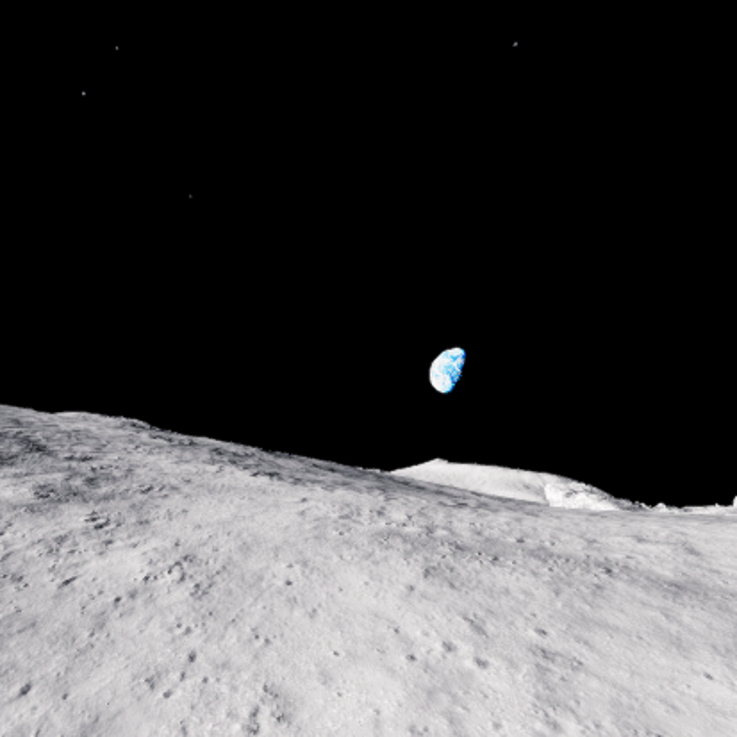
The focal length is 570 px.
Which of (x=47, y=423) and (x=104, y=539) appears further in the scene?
(x=47, y=423)

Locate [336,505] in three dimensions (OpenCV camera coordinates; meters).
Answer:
(-1.81, 7.59, 30.79)

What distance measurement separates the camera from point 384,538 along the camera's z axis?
2272cm

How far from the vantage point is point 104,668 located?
36.2 feet

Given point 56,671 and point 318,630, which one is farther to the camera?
point 318,630

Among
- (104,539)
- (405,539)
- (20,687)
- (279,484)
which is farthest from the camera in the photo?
(279,484)

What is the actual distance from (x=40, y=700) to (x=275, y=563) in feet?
29.4

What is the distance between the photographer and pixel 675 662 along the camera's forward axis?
11.9m

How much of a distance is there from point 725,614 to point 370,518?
15.6m

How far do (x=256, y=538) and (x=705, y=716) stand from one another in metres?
15.3

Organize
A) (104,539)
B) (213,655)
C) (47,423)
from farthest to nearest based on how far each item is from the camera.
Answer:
(47,423) > (104,539) > (213,655)

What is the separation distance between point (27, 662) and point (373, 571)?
9718 mm

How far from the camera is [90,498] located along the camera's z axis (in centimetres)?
2553

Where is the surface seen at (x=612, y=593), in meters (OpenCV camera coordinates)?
(6.76, 6.33, 16.09)

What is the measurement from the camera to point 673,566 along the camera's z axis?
1863cm

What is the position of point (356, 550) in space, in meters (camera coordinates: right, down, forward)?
(-0.49, 6.65, 20.46)

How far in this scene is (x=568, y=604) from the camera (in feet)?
49.8

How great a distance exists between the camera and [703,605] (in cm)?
1498

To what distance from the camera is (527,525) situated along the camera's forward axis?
26.8 metres

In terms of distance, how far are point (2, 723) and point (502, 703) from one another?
336 inches

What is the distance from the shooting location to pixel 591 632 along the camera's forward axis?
43.9 ft

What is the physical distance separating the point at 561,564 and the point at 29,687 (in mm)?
15414
